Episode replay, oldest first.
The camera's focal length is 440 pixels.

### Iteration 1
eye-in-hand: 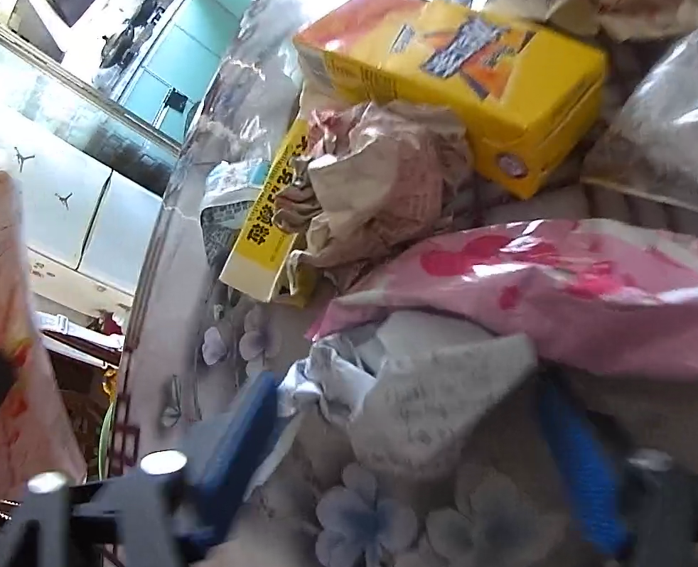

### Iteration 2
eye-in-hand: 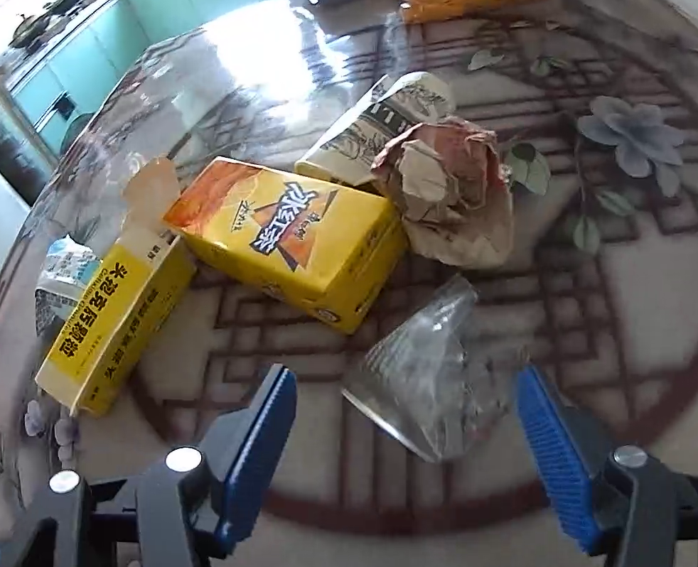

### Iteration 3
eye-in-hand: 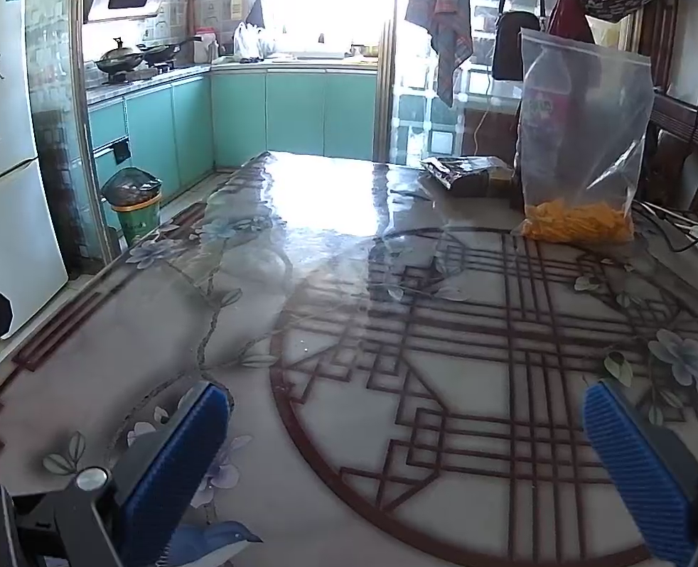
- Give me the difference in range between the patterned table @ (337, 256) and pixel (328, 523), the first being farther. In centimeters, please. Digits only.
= 24.9
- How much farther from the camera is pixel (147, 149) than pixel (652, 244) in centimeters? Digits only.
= 170.1
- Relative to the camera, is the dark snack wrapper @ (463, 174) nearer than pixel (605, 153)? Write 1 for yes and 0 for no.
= 0
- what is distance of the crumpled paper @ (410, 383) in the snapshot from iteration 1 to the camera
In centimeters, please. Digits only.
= 10.5
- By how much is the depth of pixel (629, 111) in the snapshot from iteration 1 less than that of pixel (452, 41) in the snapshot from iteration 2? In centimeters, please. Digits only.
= 22.0
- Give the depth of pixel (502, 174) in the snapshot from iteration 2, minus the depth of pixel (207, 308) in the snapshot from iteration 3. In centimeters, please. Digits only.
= -22.1
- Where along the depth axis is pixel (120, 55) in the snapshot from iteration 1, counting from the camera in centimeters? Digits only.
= 203.5
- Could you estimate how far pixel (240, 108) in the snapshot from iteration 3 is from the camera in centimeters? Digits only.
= 268.8
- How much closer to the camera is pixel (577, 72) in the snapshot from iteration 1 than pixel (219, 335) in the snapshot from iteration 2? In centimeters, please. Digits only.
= 10.9
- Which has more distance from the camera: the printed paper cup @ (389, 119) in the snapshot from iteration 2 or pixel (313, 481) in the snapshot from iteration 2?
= printed paper cup @ (389, 119) in the snapshot from iteration 2
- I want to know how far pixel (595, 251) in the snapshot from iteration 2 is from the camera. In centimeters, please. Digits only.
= 18.5
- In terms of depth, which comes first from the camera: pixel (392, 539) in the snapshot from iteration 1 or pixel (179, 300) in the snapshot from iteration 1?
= pixel (392, 539) in the snapshot from iteration 1
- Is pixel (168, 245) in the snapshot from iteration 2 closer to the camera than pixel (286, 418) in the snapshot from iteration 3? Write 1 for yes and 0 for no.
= 1
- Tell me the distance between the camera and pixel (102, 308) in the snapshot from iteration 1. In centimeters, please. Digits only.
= 181.0
